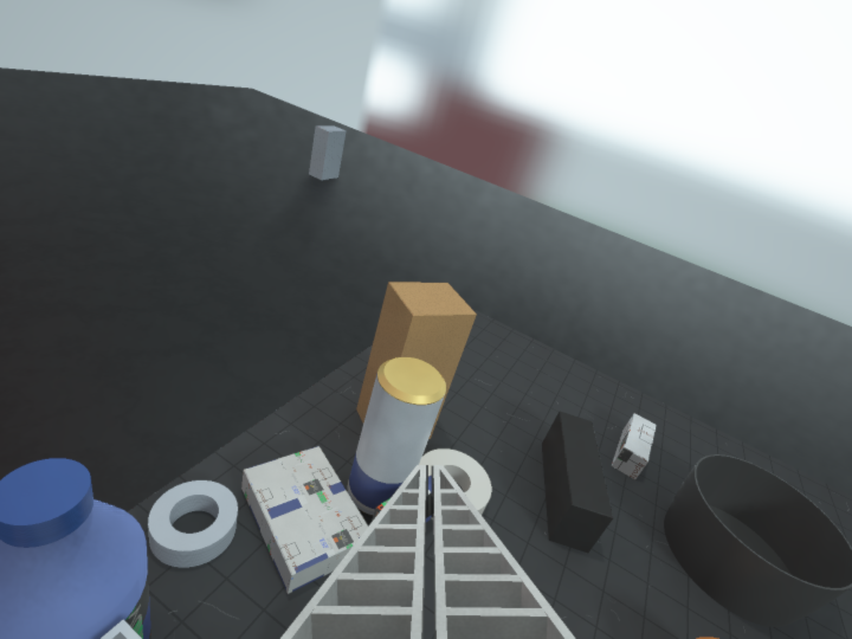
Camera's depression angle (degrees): 29°
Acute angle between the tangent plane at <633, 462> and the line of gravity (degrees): 1°
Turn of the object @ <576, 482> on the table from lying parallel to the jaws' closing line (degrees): 81°
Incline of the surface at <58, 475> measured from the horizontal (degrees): 0°
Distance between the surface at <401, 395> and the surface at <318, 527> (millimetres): 119 mm
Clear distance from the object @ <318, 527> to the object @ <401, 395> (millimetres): 9 mm
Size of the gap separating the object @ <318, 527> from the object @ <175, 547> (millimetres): 12 mm
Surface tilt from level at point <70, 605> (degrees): 60°
